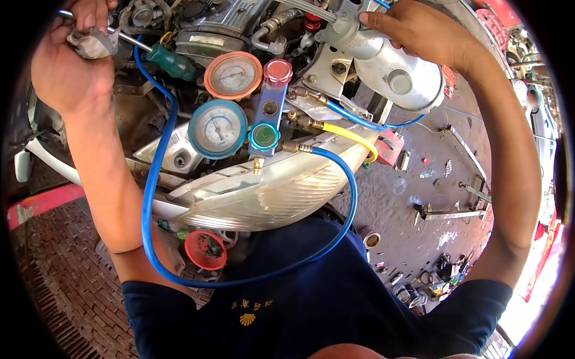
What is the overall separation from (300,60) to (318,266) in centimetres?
42.9

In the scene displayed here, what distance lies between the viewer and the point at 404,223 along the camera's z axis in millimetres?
1613

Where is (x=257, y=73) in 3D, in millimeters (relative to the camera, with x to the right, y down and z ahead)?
(-39, -144, 218)

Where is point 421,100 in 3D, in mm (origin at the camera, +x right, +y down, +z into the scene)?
(253, -149, 253)

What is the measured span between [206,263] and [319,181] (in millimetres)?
1494

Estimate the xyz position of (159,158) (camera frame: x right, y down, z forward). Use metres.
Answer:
(-0.130, -0.021, 0.155)

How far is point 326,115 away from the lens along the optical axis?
0.303m

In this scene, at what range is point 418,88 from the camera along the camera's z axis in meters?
0.231

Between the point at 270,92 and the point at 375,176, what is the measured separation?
4.902 ft

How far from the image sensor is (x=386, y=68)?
8.37 inches

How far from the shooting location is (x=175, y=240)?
1522mm

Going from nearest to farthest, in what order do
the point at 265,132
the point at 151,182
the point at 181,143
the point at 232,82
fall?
the point at 151,182, the point at 265,132, the point at 232,82, the point at 181,143

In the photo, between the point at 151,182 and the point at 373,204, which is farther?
the point at 373,204

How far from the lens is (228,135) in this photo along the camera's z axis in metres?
0.232

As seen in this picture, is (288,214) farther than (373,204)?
No

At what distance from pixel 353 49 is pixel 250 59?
0.478ft

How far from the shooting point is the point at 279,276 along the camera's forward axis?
0.833 ft

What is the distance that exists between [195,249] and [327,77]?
1539 mm

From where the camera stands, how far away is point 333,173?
1.028ft

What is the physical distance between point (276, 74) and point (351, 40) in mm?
112

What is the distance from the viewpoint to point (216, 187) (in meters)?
0.263

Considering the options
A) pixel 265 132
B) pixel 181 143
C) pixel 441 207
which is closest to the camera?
pixel 265 132

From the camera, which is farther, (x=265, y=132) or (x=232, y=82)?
(x=232, y=82)
